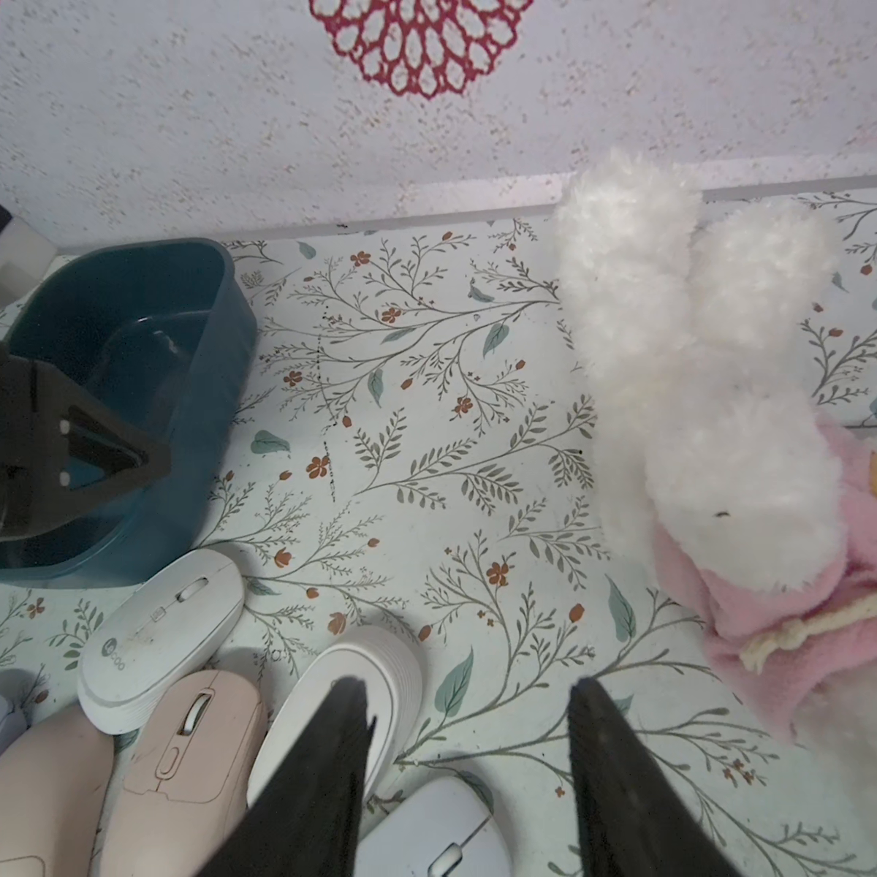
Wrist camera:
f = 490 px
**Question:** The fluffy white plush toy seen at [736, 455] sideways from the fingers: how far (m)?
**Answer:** It's 0.072 m to the right.

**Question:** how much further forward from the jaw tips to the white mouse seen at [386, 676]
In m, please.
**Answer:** Something like 0.103 m.

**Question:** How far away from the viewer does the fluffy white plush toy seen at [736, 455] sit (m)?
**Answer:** Maybe 0.133 m.

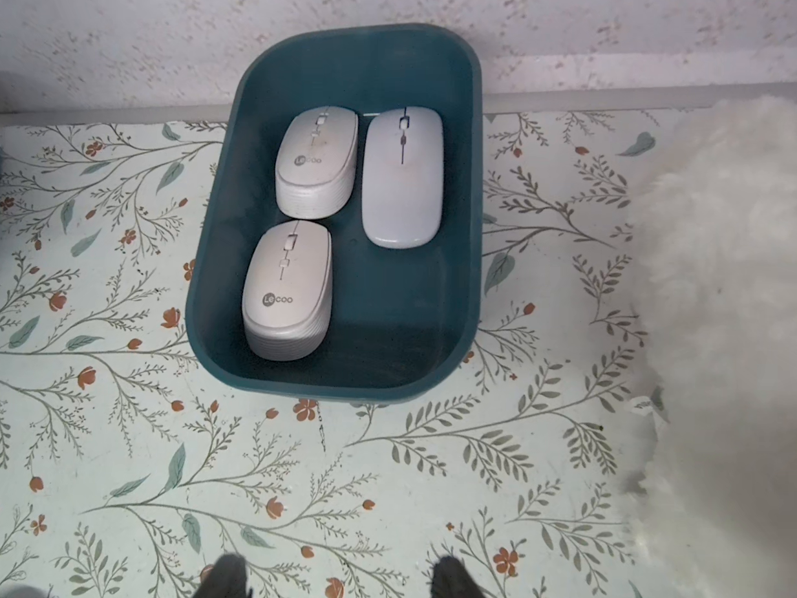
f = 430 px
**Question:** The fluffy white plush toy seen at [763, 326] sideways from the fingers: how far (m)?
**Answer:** It's 0.149 m to the right.

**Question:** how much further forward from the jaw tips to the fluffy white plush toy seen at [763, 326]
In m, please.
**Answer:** Something like 0.077 m.

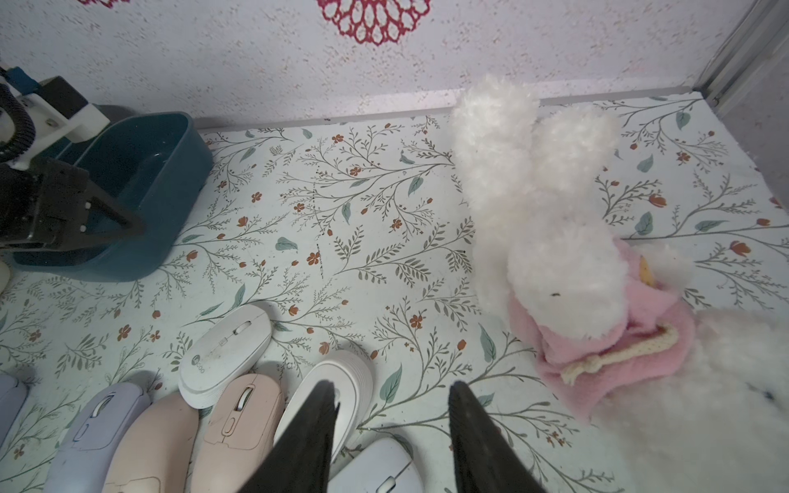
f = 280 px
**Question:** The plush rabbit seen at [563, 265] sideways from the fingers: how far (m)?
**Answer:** It's 0.077 m to the right.

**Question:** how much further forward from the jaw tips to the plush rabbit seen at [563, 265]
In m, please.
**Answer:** Something like 0.045 m.

